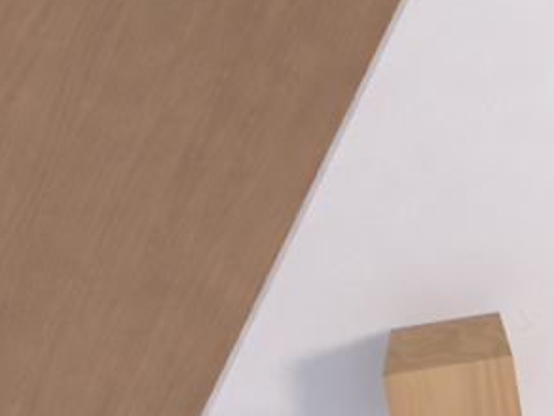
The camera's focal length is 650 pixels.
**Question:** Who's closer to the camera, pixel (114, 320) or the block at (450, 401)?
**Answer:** The block at (450, 401).

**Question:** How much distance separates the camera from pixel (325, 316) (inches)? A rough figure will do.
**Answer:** 7 in.

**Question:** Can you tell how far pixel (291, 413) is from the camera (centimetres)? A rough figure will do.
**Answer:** 20 cm.

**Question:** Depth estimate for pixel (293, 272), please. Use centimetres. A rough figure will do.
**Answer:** 19 cm.

